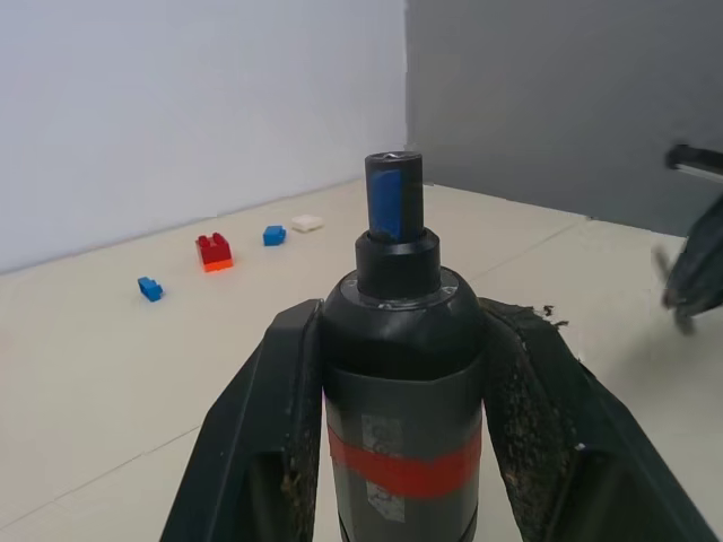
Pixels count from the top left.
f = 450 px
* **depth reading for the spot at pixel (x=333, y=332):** 0.084 meters.
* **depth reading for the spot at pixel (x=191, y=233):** 0.623 meters.
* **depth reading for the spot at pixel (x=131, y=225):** 0.619 meters.
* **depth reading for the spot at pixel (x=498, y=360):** 0.080 meters.
